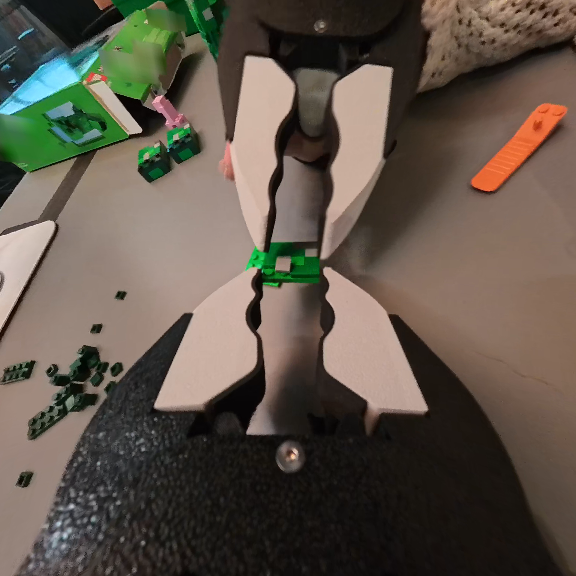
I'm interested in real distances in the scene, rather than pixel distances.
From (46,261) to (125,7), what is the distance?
1.897ft

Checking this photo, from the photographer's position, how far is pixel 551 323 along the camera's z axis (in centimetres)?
11.8

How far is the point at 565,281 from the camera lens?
0.405 ft

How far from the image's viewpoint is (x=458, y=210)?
15.8 centimetres

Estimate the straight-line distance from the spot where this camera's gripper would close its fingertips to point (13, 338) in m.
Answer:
0.31

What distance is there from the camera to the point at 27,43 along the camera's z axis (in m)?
2.49

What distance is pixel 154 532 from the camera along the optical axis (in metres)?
0.04

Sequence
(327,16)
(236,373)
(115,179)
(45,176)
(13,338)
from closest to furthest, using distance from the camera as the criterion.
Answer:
1. (236,373)
2. (327,16)
3. (13,338)
4. (115,179)
5. (45,176)

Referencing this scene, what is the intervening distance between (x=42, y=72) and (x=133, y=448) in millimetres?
682

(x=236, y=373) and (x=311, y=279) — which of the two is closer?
(x=236, y=373)

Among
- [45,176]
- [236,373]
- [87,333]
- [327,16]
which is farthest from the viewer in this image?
[45,176]

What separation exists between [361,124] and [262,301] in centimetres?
11.9

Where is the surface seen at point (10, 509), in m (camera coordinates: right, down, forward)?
(-0.189, 0.151, 0.165)

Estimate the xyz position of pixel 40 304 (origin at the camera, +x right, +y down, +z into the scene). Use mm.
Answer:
(-267, 18, 261)

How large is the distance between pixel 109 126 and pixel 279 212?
34.7 centimetres

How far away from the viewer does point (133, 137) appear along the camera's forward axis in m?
0.37

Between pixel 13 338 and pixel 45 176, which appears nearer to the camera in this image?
pixel 13 338

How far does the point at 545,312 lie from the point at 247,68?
18.9cm

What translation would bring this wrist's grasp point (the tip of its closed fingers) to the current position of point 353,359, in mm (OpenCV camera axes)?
(20, 31, -68)

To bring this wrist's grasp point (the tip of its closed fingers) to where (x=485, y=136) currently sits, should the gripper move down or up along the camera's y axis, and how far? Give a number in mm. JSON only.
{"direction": "up", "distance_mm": 101}

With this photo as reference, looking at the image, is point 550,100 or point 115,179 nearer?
point 550,100

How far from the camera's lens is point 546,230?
0.14 meters

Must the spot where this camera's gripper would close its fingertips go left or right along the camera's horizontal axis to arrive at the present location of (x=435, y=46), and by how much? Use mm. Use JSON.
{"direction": "right", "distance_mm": 107}

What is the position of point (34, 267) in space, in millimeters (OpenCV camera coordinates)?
(-306, -24, 292)

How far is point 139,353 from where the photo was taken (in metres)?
0.19

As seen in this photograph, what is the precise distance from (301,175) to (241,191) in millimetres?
115

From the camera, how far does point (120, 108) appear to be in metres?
0.33
